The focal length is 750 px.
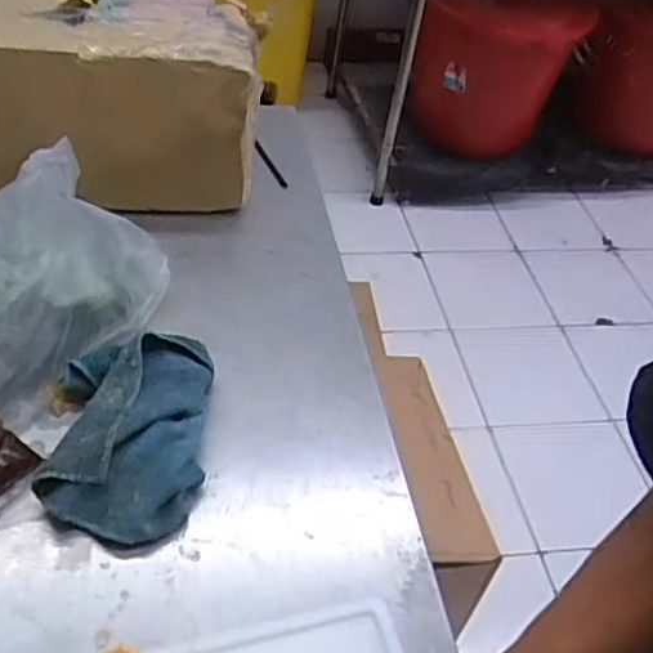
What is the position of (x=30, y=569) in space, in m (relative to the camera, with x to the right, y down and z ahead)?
(-0.222, 0.182, 0.565)

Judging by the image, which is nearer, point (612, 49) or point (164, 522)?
point (164, 522)

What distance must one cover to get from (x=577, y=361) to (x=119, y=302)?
1.506 metres

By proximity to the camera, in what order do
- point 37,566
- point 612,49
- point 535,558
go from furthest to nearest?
point 612,49 > point 535,558 > point 37,566

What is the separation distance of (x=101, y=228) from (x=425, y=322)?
51.96 inches

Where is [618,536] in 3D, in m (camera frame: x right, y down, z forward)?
(0.158, 0.113, 0.432)

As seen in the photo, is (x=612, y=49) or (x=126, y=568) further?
(x=612, y=49)

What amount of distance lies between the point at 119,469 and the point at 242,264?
30.1 centimetres

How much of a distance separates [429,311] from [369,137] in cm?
63.4

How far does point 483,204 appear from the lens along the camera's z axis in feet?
7.640

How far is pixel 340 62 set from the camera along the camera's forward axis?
2688mm

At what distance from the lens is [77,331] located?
2.184ft

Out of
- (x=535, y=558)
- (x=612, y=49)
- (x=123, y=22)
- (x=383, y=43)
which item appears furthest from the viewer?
(x=383, y=43)

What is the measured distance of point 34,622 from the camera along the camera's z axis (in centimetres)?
54.2

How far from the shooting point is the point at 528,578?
59.35 inches

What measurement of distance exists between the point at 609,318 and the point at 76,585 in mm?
1771

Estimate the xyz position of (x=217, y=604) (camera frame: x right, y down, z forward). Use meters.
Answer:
(-0.081, 0.203, 0.563)

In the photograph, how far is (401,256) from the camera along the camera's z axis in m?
2.065

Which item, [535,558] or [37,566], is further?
[535,558]

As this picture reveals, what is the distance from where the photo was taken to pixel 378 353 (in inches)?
54.73

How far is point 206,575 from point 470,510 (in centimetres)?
70.9

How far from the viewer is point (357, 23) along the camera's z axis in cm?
253.7

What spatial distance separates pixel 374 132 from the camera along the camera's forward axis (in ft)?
7.462
